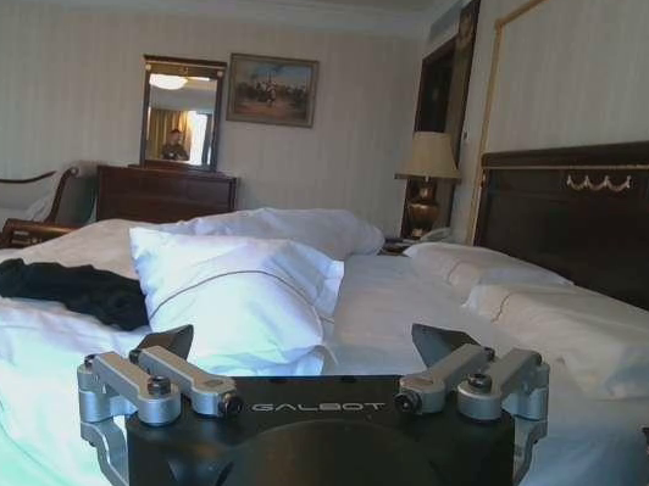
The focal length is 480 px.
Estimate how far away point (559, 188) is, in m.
1.930
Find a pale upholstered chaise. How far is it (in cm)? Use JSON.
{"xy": [57, 196], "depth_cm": 356.9}
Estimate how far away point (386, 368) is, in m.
1.018
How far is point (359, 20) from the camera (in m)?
4.083
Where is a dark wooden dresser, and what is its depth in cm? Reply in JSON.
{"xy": [144, 194], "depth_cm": 381.2}
